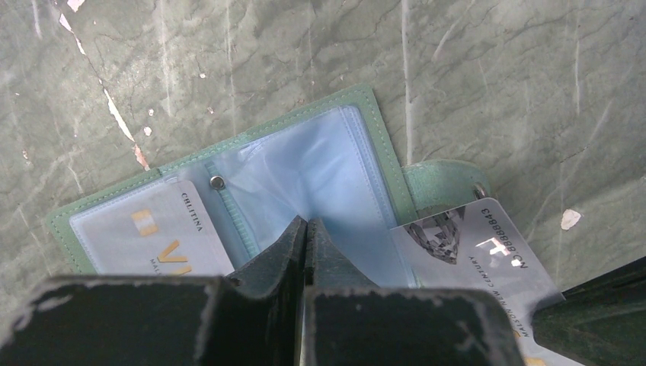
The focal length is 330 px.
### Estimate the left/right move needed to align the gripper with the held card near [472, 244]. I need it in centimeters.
right 6.2

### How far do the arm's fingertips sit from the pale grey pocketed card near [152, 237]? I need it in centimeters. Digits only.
7.6

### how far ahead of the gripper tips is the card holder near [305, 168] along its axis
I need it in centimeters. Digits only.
2.0

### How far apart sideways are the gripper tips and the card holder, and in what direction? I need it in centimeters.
left 0.2

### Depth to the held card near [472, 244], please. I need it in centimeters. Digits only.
12.1

